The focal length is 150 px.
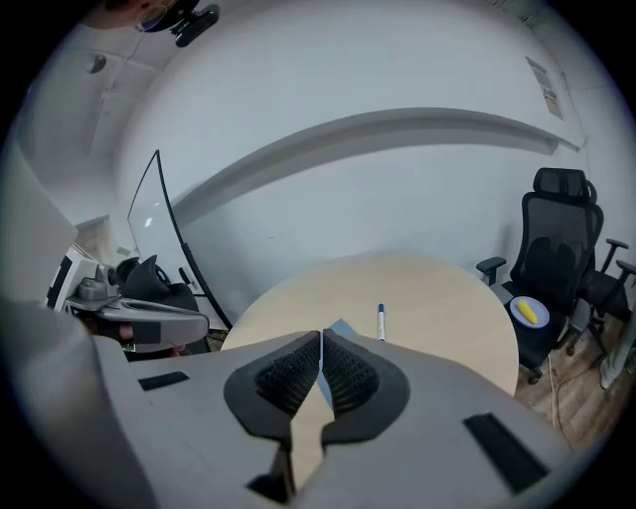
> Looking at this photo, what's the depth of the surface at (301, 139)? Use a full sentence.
In this image, the depth of the surface at (301, 139) is roughly 0.703 m.
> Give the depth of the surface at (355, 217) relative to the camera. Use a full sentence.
The distance from the camera to the surface at (355, 217) comes out to 0.871 m.
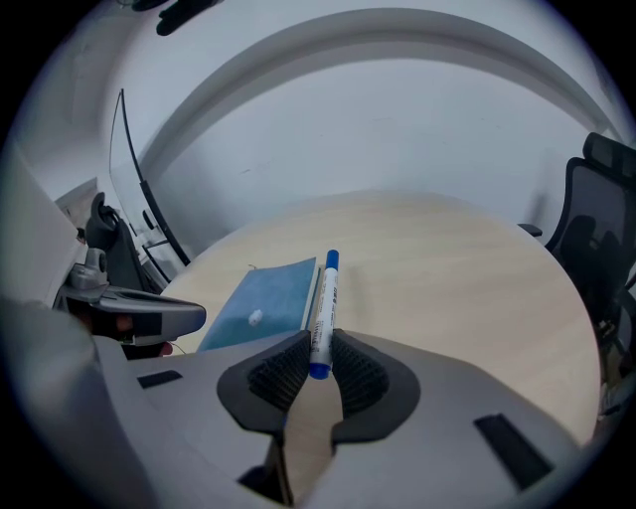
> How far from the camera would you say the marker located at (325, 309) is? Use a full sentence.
The image puts the marker located at (325, 309) at a depth of 0.128 m.
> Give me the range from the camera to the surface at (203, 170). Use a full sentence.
The range from the camera to the surface at (203, 170) is 0.748 m.
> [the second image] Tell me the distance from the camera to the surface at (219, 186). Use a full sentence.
The depth of the surface at (219, 186) is 0.798 m.
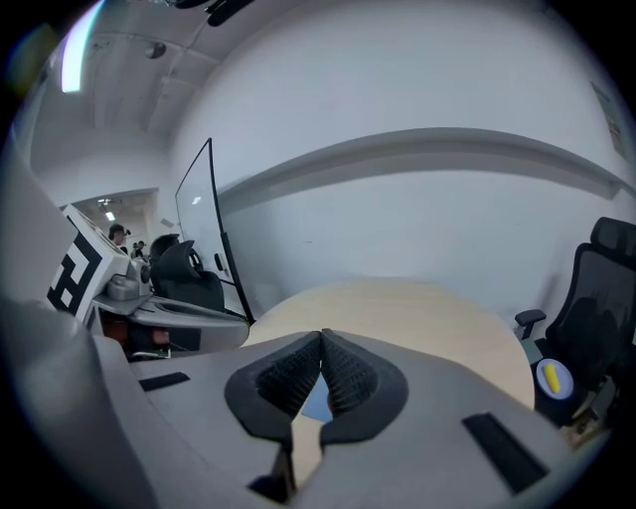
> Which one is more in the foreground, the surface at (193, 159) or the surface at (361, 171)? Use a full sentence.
Weighing the surface at (193, 159) against the surface at (361, 171) for camera distance, the nearer is the surface at (361, 171).
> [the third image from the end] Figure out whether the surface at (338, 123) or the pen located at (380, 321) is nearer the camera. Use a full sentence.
The pen located at (380, 321) and the surface at (338, 123) differ in depth, and the closer of them is the pen located at (380, 321).
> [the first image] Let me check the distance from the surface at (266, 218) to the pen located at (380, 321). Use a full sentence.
The vector from the surface at (266, 218) to the pen located at (380, 321) has a length of 0.888 m.
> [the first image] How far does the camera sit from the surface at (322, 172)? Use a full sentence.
The distance from the camera to the surface at (322, 172) comes out to 0.807 m.
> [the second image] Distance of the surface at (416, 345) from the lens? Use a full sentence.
The depth of the surface at (416, 345) is 0.117 m.
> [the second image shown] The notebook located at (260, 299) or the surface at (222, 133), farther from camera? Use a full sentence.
Between the notebook located at (260, 299) and the surface at (222, 133), the one lying at greater depth is the surface at (222, 133).
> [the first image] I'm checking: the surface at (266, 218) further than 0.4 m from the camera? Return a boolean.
true
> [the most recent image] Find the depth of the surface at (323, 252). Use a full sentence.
The image puts the surface at (323, 252) at a depth of 0.993 m.
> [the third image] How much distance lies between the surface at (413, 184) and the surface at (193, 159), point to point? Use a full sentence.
The straight-line distance between the surface at (413, 184) and the surface at (193, 159) is 2.027 m.
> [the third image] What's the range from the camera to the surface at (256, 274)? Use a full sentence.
The surface at (256, 274) appears at a camera distance of 1.356 m.
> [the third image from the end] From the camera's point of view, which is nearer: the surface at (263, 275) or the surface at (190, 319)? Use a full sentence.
Out of the surface at (263, 275) and the surface at (190, 319), closest to the camera is the surface at (190, 319).
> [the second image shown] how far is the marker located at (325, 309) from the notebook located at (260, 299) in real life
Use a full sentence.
The distance of the notebook located at (260, 299) from the marker located at (325, 309) is about 0.125 m.
